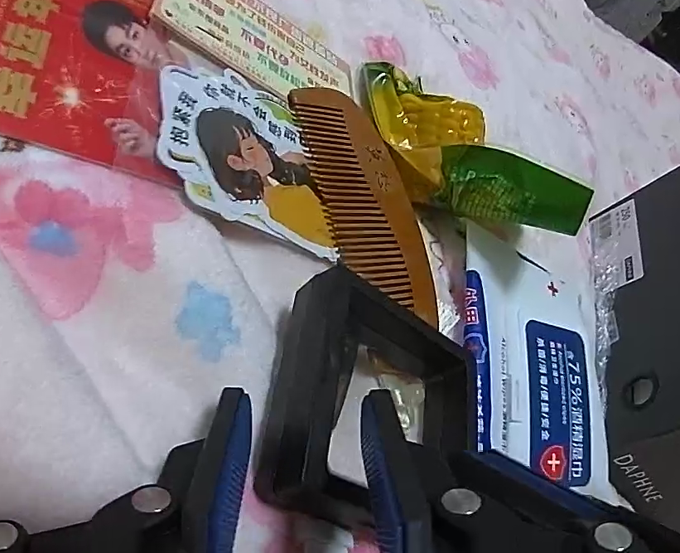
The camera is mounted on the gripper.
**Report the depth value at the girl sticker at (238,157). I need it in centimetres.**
Around 16.1 centimetres

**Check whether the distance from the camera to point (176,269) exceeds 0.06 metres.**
Yes

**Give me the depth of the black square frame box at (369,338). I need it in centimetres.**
Around 15.7 centimetres

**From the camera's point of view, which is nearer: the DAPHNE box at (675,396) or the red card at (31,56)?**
The red card

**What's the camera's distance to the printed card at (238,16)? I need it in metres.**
Around 0.188 metres

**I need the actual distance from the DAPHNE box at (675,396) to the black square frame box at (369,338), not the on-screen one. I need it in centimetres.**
Around 20.5 centimetres

